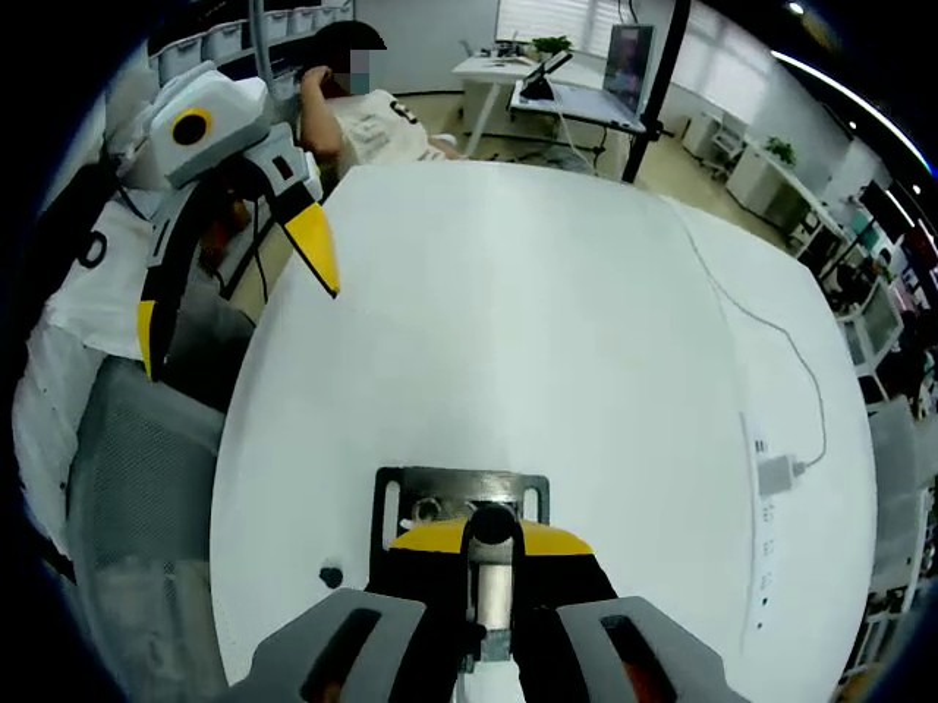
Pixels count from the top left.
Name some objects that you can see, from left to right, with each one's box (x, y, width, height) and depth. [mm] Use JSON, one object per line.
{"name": "white desk", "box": [211, 163, 664, 539], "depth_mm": 300}
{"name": "small black round object", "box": [320, 567, 23, 23], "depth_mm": 182}
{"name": "small black round object", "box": [469, 504, 48, 41], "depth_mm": 117}

